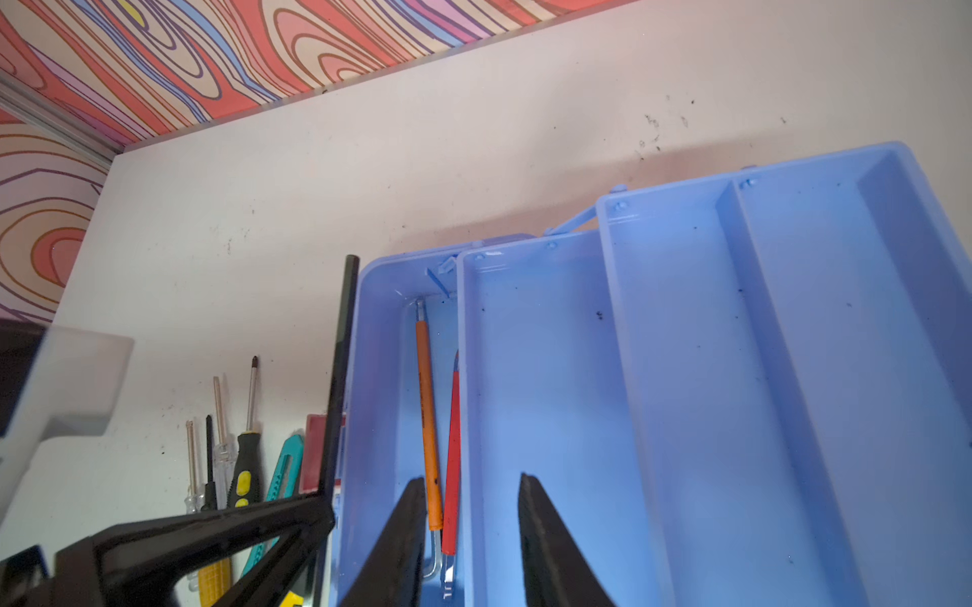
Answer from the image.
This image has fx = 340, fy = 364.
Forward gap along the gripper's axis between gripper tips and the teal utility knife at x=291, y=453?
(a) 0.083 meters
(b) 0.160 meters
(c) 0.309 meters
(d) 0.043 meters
b

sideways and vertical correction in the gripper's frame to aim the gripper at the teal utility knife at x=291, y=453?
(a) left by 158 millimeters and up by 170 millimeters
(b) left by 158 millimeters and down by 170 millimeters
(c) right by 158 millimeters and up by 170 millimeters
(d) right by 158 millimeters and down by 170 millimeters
b

